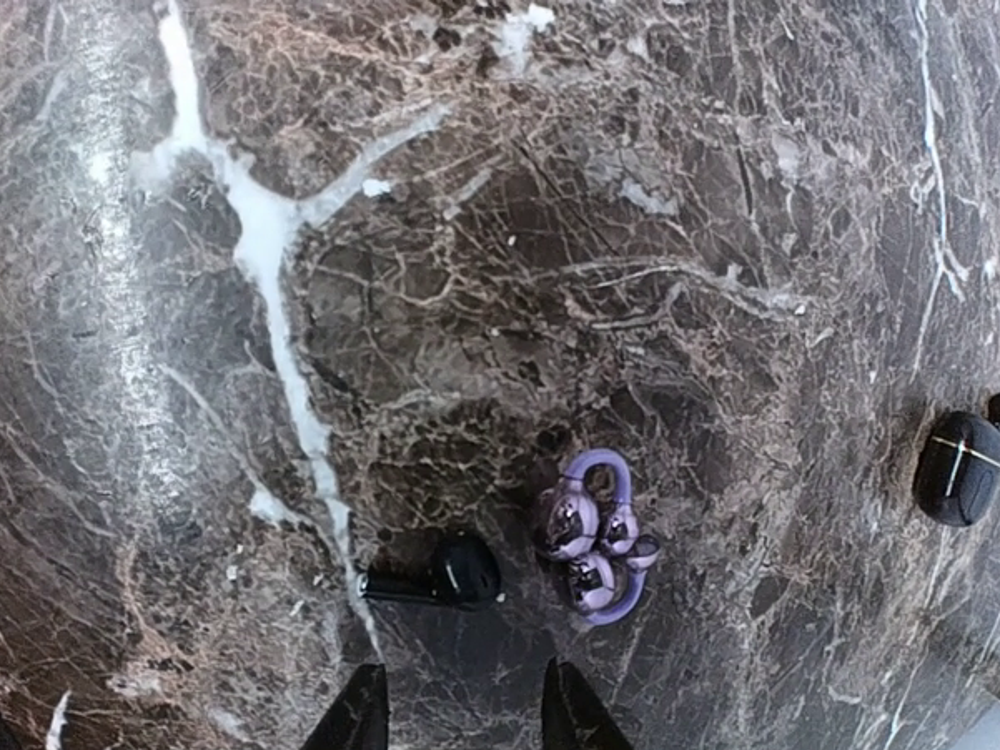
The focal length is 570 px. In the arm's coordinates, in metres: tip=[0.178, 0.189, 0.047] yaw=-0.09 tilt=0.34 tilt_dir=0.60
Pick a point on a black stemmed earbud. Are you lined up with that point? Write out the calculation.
Black stemmed earbud: pixel (448, 574)
Where the gripper would land: (429, 601)
Offset right in the picture ~ 0.003 m
Offset up in the picture ~ 0.009 m
Picture right, in the arm's axes = (cos(yaw), sin(yaw)) = (cos(-0.09), sin(-0.09)) = (0.996, -0.090)
Picture up, in the arm's axes = (-sin(yaw), cos(yaw)) = (0.090, 0.996)
Move = offset right * picture right + offset up * picture up = 0.003 * (0.996, -0.090) + 0.009 * (0.090, 0.996) = (0.004, 0.009) m
Target = tip + move = (0.178, 0.189) + (0.004, 0.009) = (0.182, 0.198) m
Distance to move = sqrt(0.004**2 + 0.009**2) = 0.010 m
Lined up (within 0.02 m)? 0.010 < 0.02, so yes
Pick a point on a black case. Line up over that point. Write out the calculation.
Black case: pixel (957, 468)
Where the gripper would land: (429, 601)
Offset right in the picture ~ 0.189 m
Offset up in the picture ~ 0.013 m
Picture right, in the arm's axes = (cos(yaw), sin(yaw)) = (cos(-0.09), sin(-0.09)) = (0.996, -0.090)
Picture up, in the arm's axes = (-sin(yaw), cos(yaw)) = (0.090, 0.996)
Move = offset right * picture right + offset up * picture up = 0.189 * (0.996, -0.090) + 0.013 * (0.090, 0.996) = (0.189, -0.004) m
Target = tip + move = (0.178, 0.189) + (0.189, -0.004) = (0.367, 0.185) m
Distance to move = sqrt(0.189**2 + (-0.004)**2) = 0.189 m
Lined up before the move (within 0.02 m)? 0.189 >= 0.02, so no
